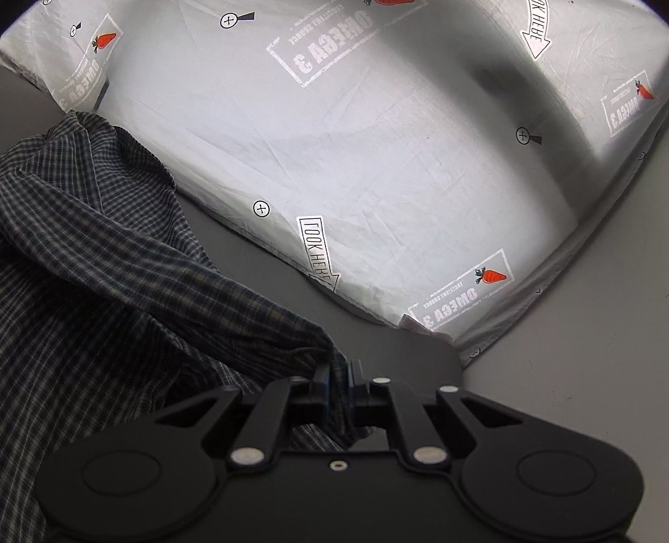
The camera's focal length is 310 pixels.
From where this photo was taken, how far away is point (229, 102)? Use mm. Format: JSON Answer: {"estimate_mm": 379}
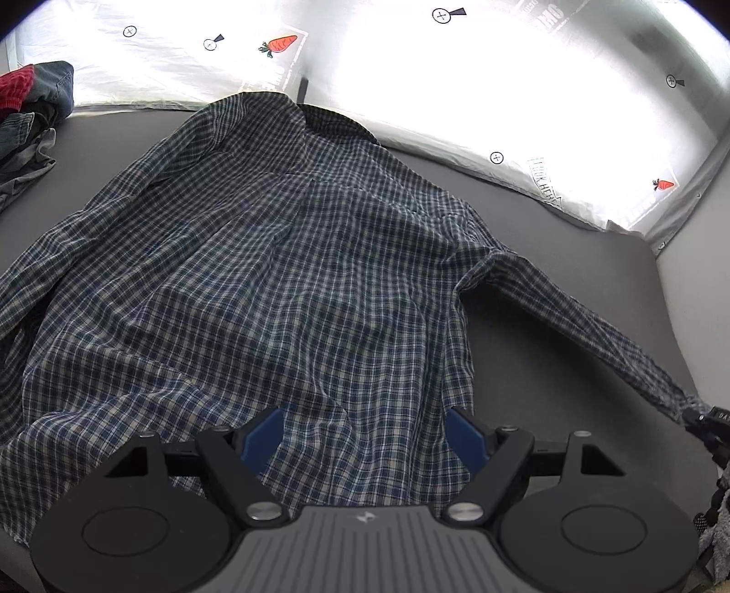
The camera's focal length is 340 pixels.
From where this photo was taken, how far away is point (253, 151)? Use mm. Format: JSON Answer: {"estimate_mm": 423}
